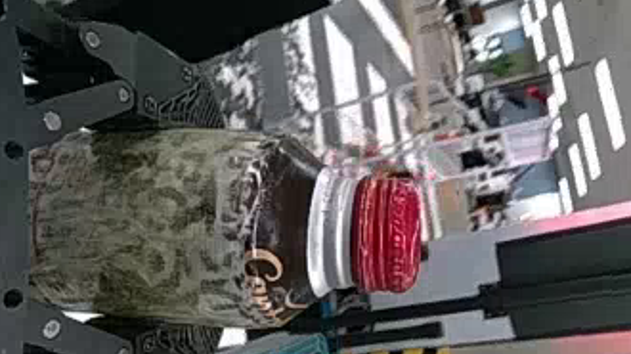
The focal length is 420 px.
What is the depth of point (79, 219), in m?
0.131
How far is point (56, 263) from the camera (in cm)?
13.6
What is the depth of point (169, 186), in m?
0.126
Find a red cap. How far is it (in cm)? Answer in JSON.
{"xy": [385, 243], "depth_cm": 13.0}
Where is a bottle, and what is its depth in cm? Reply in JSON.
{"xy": [201, 228], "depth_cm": 12.1}
